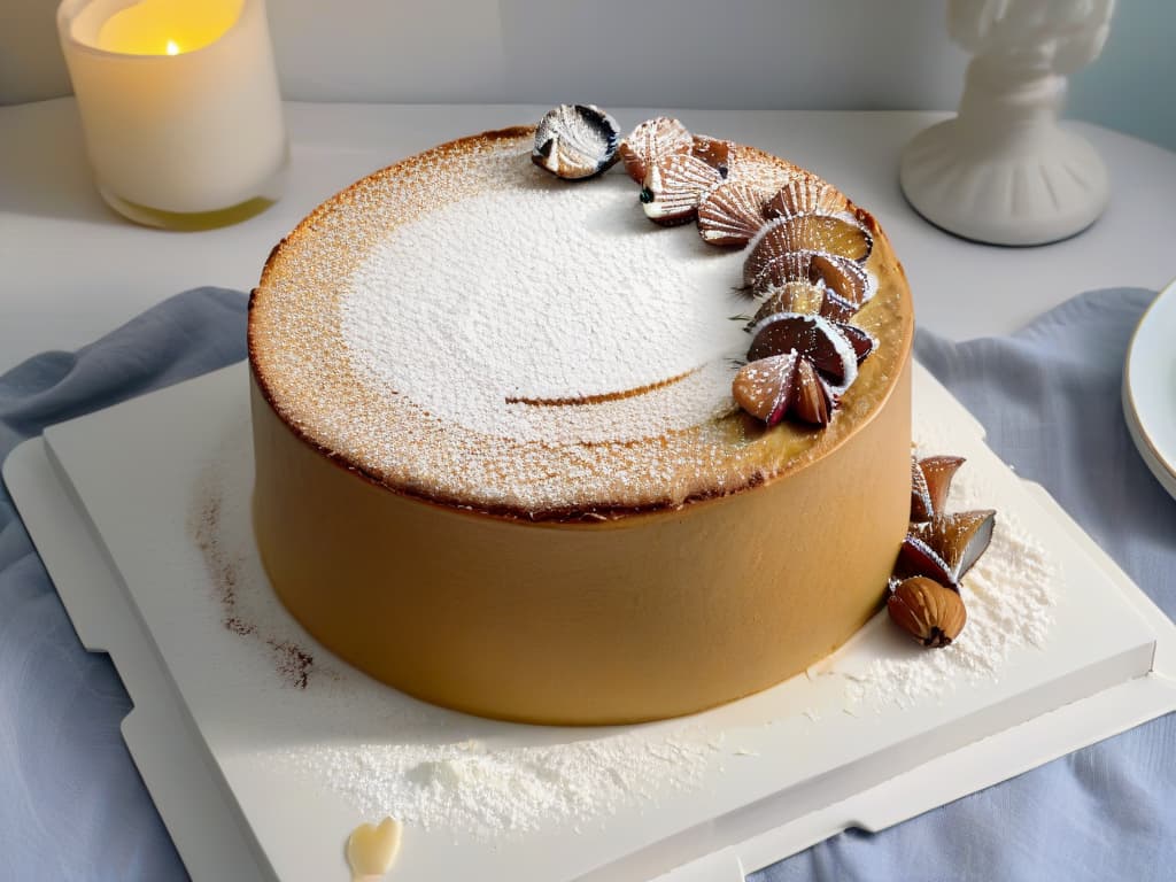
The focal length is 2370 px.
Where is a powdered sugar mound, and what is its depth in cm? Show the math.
Pixel: (505, 779)
Endpoints: (294, 765), (703, 772)
Size in the image = √((703 - 294)² + (772 - 765)²) = 409 px
Actual size ≈ 12.0 cm
Depth = focal length · actual size / size in the image = 2370 · 12.0 / 409 = 69.5 cm
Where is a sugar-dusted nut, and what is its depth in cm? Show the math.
Pixel: (575, 141)
Endpoints: (532, 151), (620, 134)
Size in the image = √((620 - 532)² + (151 - 134)²) = 90 px
Actual size ≈ 3.0 cm
Depth = focal length · actual size / size in the image = 2370 · 3.0 / 90 = 79.0 cm
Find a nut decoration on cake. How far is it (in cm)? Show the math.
Pixel: (774, 264)
Endpoints: (577, 105), (851, 383)
Size in the image = √((851 - 577)² + (383 - 105)²) = 390 px
Actual size ≈ 12.1 cm
Depth = focal length · actual size / size in the image = 2370 · 12.1 / 390 = 73.5 cm
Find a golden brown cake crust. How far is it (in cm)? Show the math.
Pixel: (579, 561)
Endpoints: (254, 439), (884, 580)
Size in the image = √((884 - 254)² + (580 - 439)²) = 646 px
Actual size ≈ 19.0 cm
Depth = focal length · actual size / size in the image = 2370 · 19.0 / 646 = 69.7 cm
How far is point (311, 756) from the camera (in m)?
0.704
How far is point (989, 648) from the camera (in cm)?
73.3
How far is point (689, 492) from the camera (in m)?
0.670
